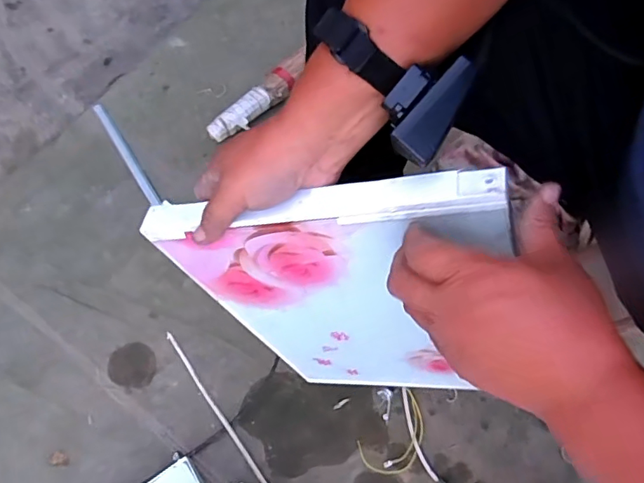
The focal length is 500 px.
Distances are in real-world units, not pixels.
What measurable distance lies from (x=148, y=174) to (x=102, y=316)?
240 millimetres

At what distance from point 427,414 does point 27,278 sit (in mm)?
608

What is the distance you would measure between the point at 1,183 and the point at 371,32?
2.445 ft

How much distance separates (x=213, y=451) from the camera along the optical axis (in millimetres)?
662

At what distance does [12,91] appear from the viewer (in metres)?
0.892

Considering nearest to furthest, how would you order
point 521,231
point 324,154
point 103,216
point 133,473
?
1. point 521,231
2. point 324,154
3. point 133,473
4. point 103,216

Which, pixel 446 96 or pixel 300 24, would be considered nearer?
pixel 446 96

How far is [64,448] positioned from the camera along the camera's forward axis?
660 millimetres

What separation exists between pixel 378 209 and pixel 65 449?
56.3 centimetres

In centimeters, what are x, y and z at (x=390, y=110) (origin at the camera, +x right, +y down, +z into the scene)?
(4.6, -8.8, 33.2)

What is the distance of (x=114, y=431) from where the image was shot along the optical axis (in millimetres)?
670

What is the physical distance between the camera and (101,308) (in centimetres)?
73.7

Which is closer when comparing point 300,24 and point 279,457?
point 279,457

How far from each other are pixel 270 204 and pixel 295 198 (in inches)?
0.73

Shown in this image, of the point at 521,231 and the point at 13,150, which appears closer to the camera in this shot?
the point at 521,231

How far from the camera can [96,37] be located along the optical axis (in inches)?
36.24

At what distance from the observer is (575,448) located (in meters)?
0.250

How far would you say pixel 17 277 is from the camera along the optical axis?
0.753m

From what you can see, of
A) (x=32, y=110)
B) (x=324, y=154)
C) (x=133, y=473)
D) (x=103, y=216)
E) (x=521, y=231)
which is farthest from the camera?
(x=32, y=110)

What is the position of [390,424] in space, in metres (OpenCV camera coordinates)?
(0.092, 0.246, 0.675)

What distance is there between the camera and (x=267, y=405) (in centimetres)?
68.5

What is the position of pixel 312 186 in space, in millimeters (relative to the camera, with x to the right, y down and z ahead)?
(-7, -41, 374)

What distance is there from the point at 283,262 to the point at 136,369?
38.5 cm
